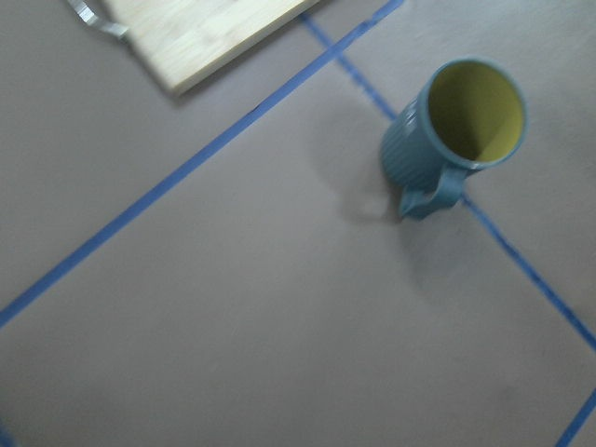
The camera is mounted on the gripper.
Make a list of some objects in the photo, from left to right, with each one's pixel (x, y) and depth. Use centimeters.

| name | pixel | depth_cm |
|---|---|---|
| wooden board | [182, 42] | 37.0 |
| blue mug | [469, 117] | 37.3 |

